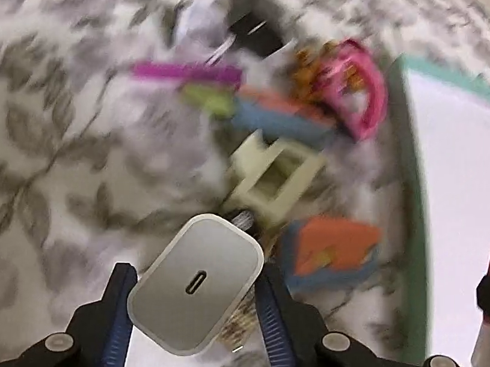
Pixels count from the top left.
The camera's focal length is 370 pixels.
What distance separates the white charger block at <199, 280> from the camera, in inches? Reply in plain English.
In this image, the depth of the white charger block at <199, 280> is roughly 4.1 in.
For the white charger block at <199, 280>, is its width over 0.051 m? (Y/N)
N.
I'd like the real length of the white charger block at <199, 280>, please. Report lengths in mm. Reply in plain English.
Tip to tip, the white charger block at <199, 280> measures about 42 mm.
